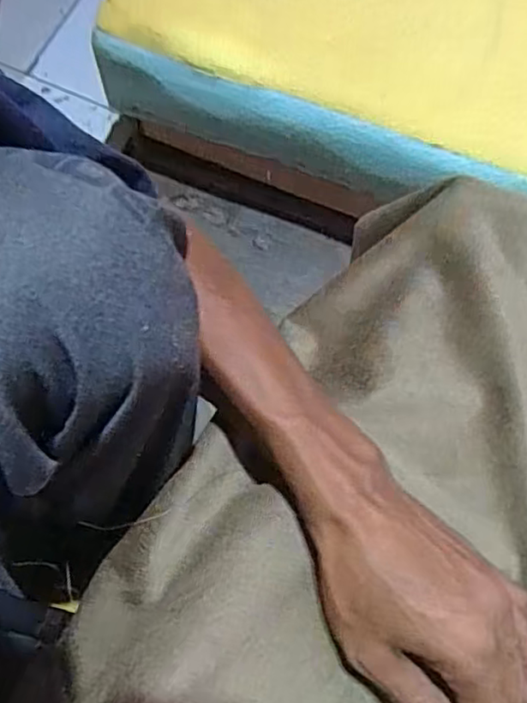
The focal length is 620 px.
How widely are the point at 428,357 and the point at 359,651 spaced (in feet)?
0.629

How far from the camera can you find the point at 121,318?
8.73 inches

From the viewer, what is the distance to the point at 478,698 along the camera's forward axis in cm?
28.2

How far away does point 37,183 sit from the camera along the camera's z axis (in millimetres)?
219

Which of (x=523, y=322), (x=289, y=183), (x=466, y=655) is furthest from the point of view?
(x=289, y=183)

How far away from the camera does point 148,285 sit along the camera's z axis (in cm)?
22.9

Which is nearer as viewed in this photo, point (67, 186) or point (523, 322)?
point (67, 186)

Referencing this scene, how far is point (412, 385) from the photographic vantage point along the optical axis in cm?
40.4

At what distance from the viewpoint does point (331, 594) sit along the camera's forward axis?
30.4cm

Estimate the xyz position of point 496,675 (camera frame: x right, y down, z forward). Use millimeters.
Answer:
(108, 151, 288)

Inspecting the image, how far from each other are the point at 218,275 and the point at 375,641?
0.202m

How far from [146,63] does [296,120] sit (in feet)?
0.824

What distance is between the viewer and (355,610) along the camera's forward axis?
0.295 meters

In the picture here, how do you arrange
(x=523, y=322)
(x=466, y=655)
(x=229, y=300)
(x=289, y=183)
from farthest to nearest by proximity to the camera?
(x=289, y=183), (x=523, y=322), (x=229, y=300), (x=466, y=655)

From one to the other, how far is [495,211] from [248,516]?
0.888ft

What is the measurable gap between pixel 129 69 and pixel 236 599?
93.5 centimetres

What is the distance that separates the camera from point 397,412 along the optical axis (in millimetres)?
395

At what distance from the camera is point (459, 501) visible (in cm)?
38.4

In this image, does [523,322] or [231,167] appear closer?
[523,322]

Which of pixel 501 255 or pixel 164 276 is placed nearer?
pixel 164 276

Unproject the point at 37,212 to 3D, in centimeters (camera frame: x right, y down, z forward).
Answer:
(-7.7, -4.7, 21.0)

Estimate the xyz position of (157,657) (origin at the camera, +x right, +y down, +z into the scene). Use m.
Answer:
(-0.043, 0.124, 0.243)

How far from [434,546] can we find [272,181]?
94.1 cm
